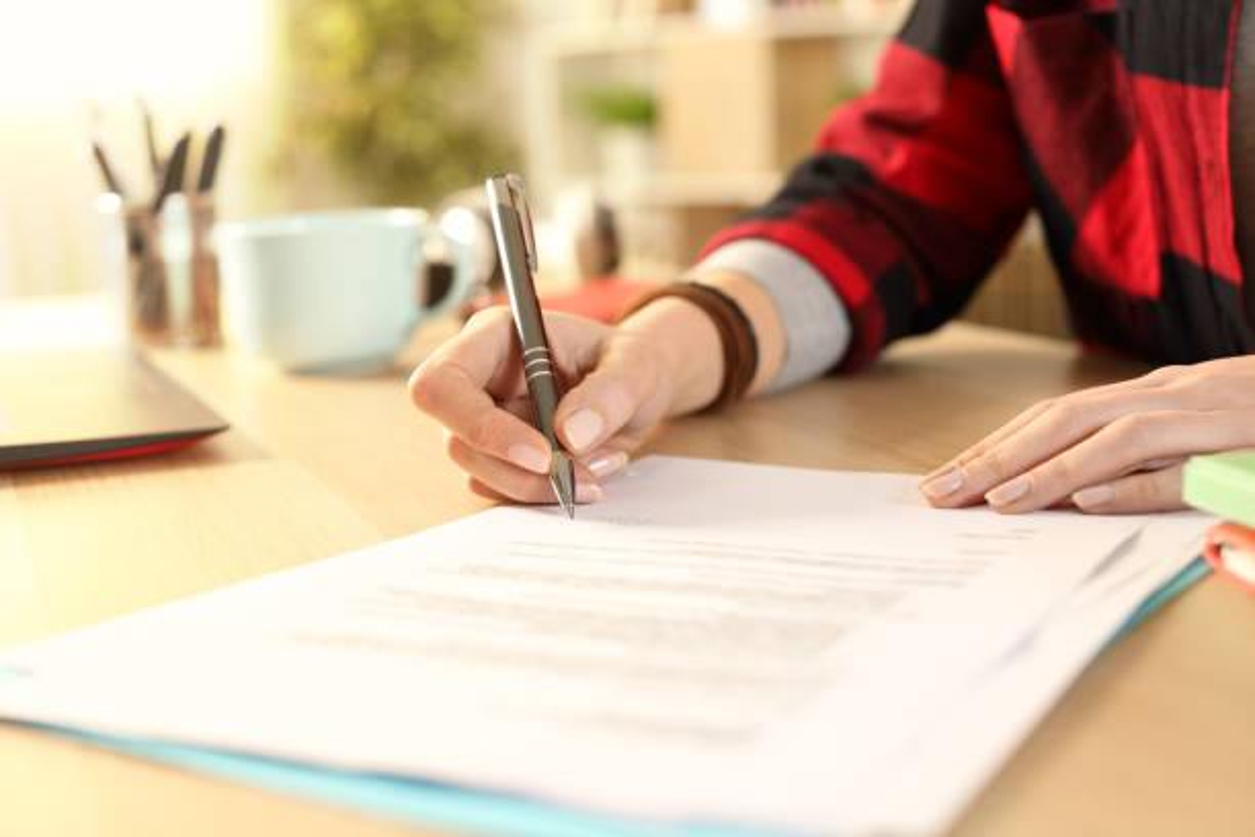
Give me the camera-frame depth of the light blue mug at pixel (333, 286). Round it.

1.07 m or so.

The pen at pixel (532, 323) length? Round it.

It measures roughly 0.14 m.

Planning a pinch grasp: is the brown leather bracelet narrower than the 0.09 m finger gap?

Yep.

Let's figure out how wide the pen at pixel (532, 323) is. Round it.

Roughly 0.01 m.

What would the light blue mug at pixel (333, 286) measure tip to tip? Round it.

It's about 0.13 m long.

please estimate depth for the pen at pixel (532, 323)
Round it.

Somewhere near 0.80 m.

